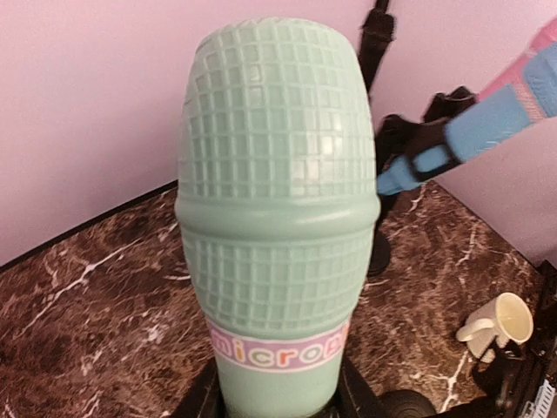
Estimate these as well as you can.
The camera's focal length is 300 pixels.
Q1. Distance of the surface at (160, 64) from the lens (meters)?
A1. About 0.415 m

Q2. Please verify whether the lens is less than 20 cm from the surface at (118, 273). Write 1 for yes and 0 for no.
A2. 0

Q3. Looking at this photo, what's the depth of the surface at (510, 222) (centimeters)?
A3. About 60.7 cm

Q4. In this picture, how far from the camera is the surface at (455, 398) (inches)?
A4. About 13.1 in

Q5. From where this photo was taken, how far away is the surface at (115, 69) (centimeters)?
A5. About 36.9 cm

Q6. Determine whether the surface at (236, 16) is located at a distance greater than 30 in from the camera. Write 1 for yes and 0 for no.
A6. 0

